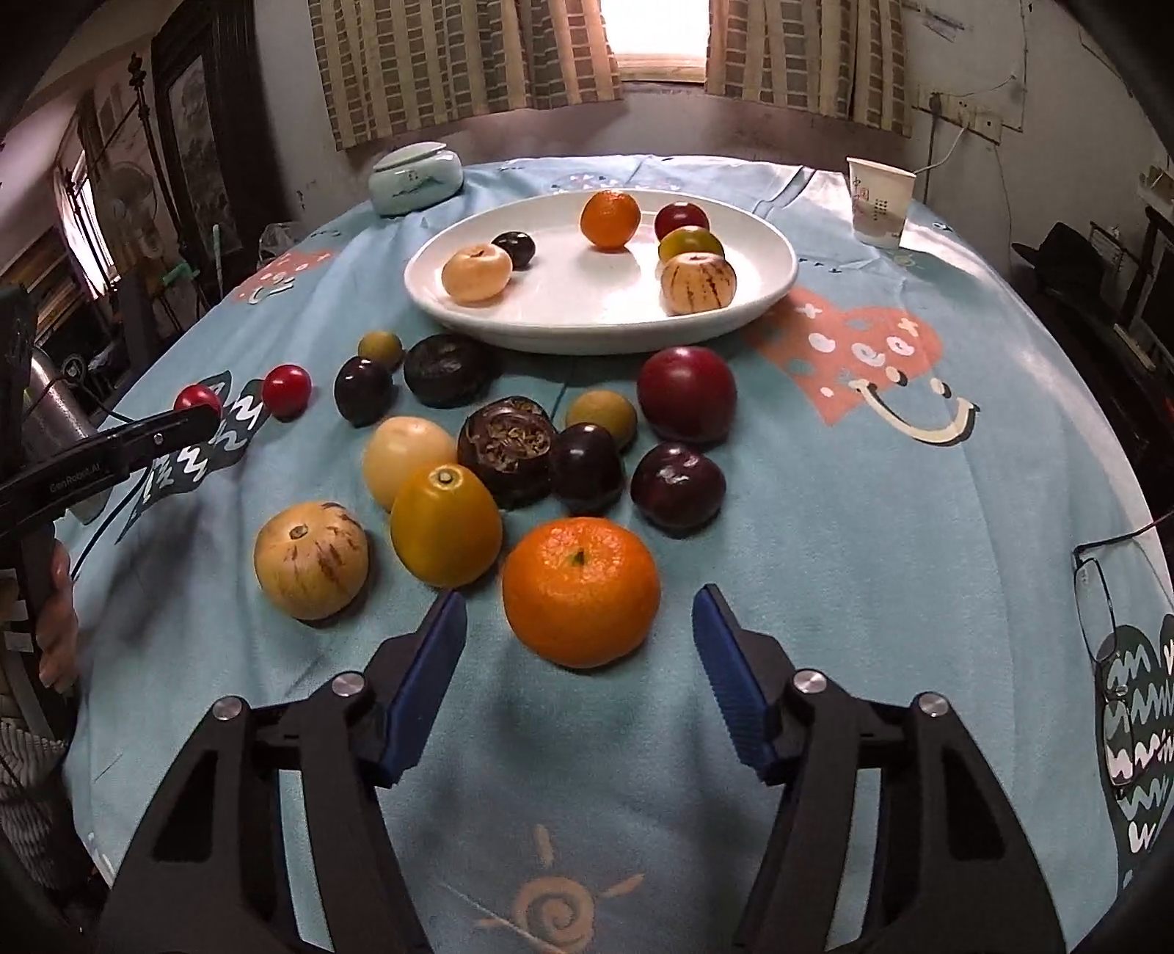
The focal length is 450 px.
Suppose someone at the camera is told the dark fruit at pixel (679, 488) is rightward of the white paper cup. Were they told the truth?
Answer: No
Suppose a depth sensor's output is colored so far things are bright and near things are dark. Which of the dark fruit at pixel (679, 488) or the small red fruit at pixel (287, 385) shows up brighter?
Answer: The small red fruit
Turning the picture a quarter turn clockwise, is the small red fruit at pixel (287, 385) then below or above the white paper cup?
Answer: Above
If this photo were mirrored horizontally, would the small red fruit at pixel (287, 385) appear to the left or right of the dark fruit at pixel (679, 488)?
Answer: Right
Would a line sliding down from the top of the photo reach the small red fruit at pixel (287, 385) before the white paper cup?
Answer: No
